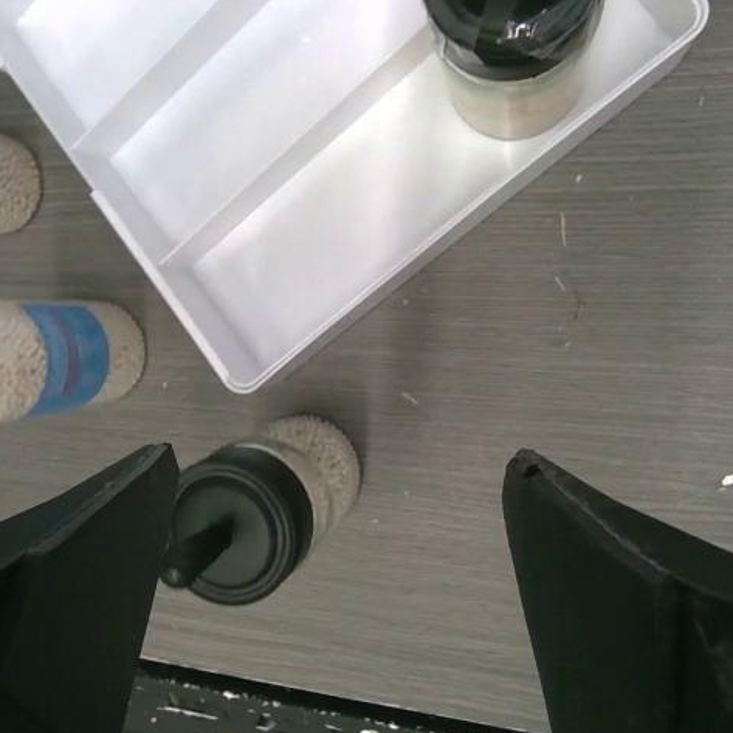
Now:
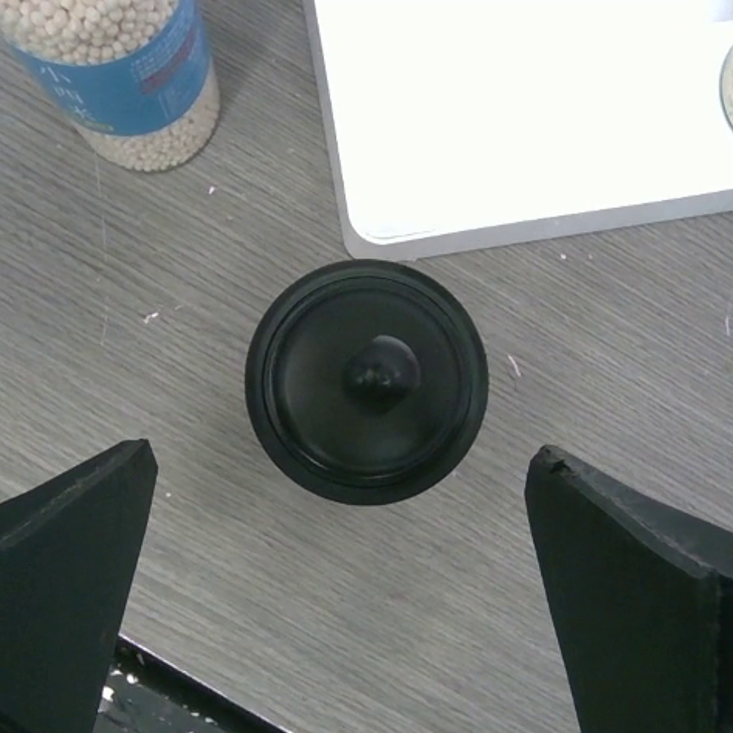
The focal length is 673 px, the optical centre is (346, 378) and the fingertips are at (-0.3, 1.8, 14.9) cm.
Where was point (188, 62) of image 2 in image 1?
[82, 356]
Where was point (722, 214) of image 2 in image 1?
[513, 199]
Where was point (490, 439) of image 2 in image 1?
[418, 458]
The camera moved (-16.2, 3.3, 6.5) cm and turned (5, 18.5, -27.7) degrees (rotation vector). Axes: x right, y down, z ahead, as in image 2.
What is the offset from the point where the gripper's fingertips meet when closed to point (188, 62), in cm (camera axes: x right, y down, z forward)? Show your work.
Same point in image 1: (82, 356)
Lens distortion: small
Without the rotation = (82, 356) rotated by (-5, -18.5, 27.7) degrees = (-166, 212)
Parallax in x = -166 - 188 = -354 px
Pixels from centre = -166 - 346 = -512 px
Depth = (focal length * move right - pixels from centre * move ahead) / parallax = (673 * (-16.2) - (-512) * 6.5) / (-354) = (-10902.6 - (-3328)) / (-354) = -7574.6 / (-354) = 21.4 cm
Right of the camera = (x - centre x) * depth / focal length = (188 - 346) * 21.4 / 673 = -5.0 cm
Down from the camera = (y - centre y) * depth / focal length = (62 - 378) * 21.4 / 673 = -10.0 cm
From the fingertips = (right, down, depth) - fingertips = (-5.0, -10.0, 21.4) - (-0.3, 1.8, 14.9) = (-4.7, -11.8, 6.5) cm
Between the fingers? no
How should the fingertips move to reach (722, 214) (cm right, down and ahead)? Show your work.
Same point in image 1: (513, 199)
Lens distortion: small
Without the rotation = (513, 199) rotated by (-5, -18.5, 27.7) degrees = (346, 307)
Parallax in x = 346 - 722 = -376 px
Pixels from centre = 346 - 346 = 0 px
Depth = (focal length * move right - pixels from centre * move ahead) / parallax = (673 * (-16.2) - 0 * 6.5) / (-376) = (-10902.6 - 0) / (-376) = -10902.6 / (-376) = 29.0 cm
Right of the camera ~ 16.4 cm
Down from the camera ~ -7.2 cm
From the fingertips = (right, down, depth) - fingertips = (16.4, -7.2, 29.0) - (-0.3, 1.8, 14.9) = (16.7, -9.0, 14.1) cm
Between the fingers? no
